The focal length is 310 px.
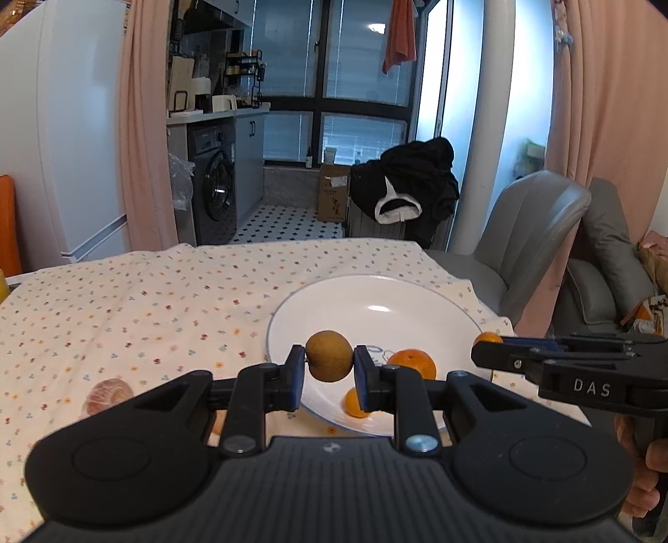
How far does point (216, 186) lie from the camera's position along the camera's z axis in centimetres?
168.7

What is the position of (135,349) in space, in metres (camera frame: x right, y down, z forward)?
(-0.202, 0.072, 0.270)

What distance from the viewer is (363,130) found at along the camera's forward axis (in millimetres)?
2481

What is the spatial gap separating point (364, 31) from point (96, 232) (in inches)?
98.09

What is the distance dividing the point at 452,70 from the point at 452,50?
0.474 ft

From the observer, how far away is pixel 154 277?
37.2cm

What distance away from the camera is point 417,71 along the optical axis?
2071mm

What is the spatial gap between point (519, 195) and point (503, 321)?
2.901 ft

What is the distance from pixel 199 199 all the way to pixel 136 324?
1409 millimetres

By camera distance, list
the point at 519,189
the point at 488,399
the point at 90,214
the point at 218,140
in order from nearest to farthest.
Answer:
the point at 488,399 < the point at 90,214 < the point at 519,189 < the point at 218,140

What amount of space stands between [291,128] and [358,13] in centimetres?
124.6

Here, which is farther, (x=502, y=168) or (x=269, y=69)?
(x=269, y=69)

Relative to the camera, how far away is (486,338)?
0.186 meters

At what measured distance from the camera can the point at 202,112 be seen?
4.589 feet

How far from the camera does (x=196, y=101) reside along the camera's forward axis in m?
1.655

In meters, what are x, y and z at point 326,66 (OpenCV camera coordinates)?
(-0.039, -1.802, 2.182)

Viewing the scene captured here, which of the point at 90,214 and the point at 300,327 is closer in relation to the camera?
the point at 300,327

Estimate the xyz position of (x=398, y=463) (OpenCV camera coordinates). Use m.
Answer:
(0.013, 0.036, 0.052)

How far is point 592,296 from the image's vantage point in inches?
35.15

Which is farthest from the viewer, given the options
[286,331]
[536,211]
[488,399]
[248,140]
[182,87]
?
[248,140]

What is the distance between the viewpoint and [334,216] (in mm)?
2459

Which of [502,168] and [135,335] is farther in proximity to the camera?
[502,168]

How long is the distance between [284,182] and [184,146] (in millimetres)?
1401
